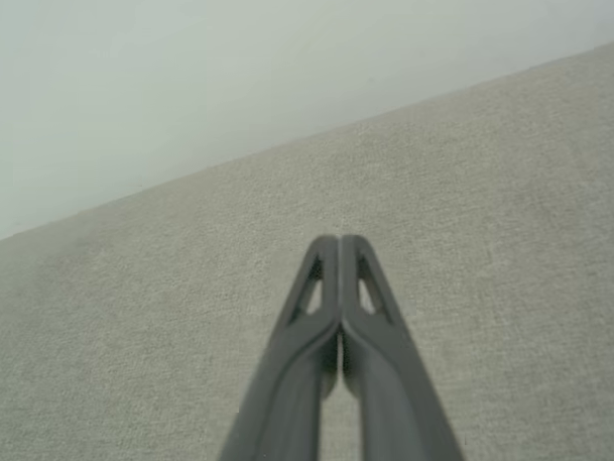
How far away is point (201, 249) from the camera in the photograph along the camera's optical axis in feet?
1.301

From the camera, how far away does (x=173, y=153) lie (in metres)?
0.754

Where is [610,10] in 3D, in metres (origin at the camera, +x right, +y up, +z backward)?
(0.352, 0.255, -0.541)

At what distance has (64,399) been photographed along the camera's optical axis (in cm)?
33.0

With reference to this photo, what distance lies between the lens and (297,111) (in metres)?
0.679

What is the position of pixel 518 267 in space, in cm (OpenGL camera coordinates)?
(11.1, -1.9, -25.3)

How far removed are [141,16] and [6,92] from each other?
10.25 inches

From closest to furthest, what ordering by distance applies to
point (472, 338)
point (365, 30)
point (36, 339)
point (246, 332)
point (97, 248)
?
point (472, 338) < point (246, 332) < point (36, 339) < point (97, 248) < point (365, 30)

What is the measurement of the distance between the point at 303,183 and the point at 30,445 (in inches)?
10.39

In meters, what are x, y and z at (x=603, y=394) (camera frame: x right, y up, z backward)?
(0.122, -0.068, -0.195)

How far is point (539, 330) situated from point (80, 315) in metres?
0.339

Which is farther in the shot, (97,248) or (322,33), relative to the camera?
(322,33)

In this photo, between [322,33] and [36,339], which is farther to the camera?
[322,33]

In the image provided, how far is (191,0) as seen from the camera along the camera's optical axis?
23.76 inches

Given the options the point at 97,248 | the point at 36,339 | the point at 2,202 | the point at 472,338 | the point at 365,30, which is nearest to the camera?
the point at 472,338

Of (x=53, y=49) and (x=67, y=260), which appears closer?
(x=67, y=260)

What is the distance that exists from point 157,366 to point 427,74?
1.598ft

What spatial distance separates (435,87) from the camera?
62.9 cm

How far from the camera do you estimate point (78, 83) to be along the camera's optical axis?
2.301 feet

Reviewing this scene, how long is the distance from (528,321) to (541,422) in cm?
4.9

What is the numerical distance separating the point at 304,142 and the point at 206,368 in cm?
26.3

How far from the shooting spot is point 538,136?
33.1 cm

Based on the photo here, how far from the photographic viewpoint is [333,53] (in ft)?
2.035
